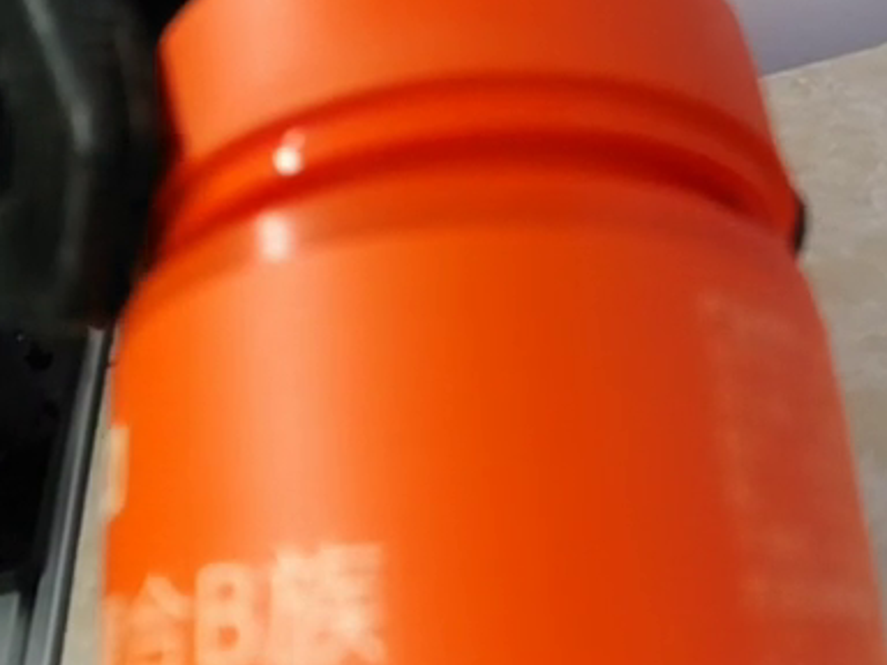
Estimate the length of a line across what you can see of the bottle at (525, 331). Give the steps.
Real size: about 4.6 cm
Endpoints: (123, 331), (823, 331)
Size in pixels = 823 - 123 = 700 px
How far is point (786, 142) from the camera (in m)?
0.641
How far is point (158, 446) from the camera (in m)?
0.065
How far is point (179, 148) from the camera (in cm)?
7.4
